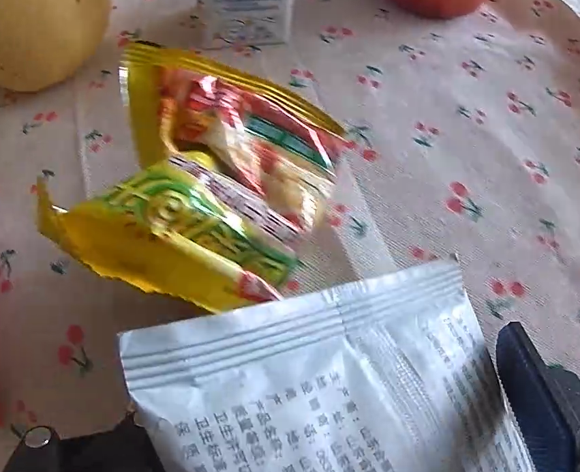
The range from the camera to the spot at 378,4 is 211 mm.
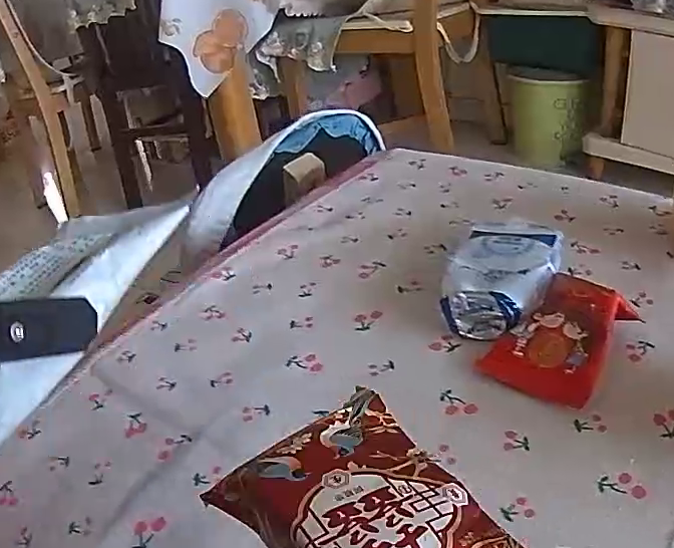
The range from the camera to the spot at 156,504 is 235 mm.
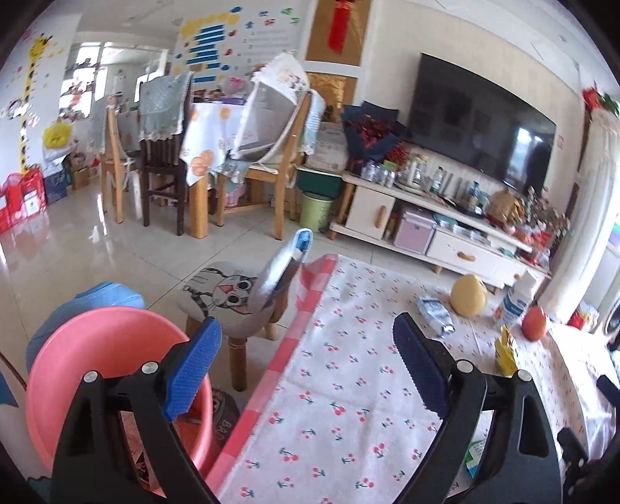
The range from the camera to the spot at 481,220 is 1257 mm.
